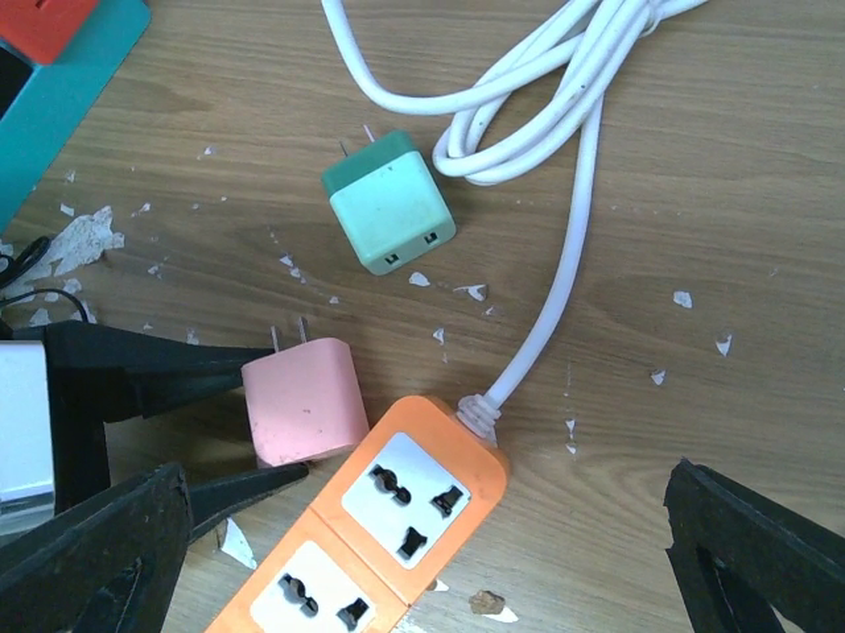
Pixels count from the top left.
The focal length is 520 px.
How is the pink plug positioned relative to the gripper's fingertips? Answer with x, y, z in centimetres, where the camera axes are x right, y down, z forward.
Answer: (-4.5, -0.5, 9.7)
